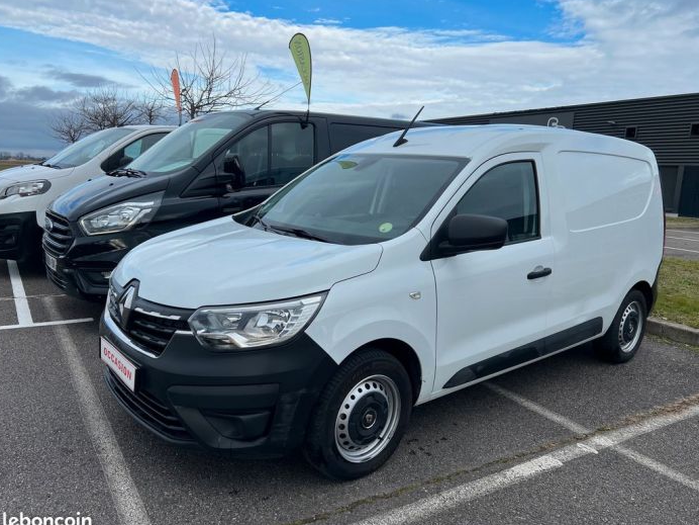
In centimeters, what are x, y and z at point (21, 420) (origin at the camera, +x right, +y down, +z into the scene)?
(-200, 96, 348)

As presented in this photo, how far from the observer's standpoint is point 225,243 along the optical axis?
3293mm

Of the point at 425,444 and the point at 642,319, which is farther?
the point at 642,319

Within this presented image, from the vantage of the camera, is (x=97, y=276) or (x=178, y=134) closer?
(x=97, y=276)

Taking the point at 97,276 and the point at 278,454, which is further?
the point at 97,276

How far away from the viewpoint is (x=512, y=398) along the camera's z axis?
4129 millimetres

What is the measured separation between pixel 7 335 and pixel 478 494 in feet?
14.0

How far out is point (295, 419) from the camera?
2663 millimetres

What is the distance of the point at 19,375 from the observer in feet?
13.6

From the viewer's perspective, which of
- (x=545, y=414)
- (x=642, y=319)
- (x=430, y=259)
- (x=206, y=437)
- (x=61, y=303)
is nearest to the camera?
(x=206, y=437)

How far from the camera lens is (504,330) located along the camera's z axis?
11.7ft

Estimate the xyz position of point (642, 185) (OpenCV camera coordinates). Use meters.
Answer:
(2.46, -0.64, 4.78)

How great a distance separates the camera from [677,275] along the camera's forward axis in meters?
8.26

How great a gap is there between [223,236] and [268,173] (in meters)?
2.43

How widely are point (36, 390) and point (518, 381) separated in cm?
350

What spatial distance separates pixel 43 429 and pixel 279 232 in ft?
5.95

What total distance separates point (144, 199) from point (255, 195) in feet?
3.40

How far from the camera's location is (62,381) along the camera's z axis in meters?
4.07

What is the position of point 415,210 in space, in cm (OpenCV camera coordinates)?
(38, -29, 327)

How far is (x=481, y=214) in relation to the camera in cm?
342

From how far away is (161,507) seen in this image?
270 cm

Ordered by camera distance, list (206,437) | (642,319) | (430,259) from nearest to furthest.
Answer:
(206,437), (430,259), (642,319)

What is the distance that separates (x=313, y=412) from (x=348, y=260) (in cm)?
75
